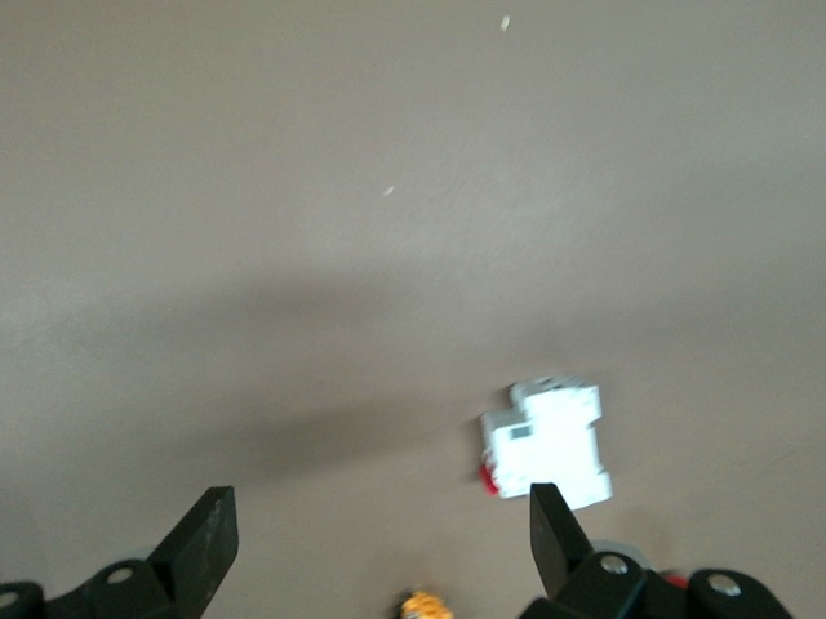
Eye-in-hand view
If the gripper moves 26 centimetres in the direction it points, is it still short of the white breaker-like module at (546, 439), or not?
No.
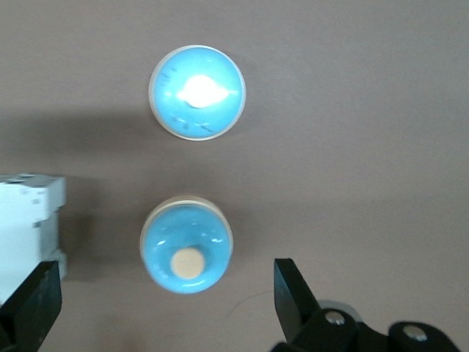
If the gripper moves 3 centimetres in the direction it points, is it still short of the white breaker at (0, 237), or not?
Yes.
